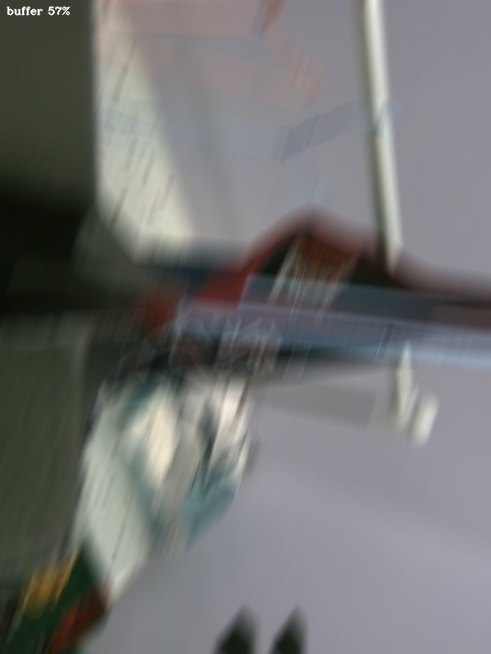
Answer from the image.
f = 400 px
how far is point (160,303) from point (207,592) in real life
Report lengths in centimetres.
about 92.5 cm
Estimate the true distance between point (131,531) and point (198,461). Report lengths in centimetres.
about 20.2 cm
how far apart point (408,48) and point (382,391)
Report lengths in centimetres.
about 55.2 cm
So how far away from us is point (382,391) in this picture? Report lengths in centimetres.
about 77.5 cm
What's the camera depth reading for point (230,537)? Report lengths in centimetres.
about 95.8 cm
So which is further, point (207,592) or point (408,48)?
point (207,592)
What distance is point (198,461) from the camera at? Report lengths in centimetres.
about 91.4 cm
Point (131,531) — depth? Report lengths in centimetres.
about 85.6 cm
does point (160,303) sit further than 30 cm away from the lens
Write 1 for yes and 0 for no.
0
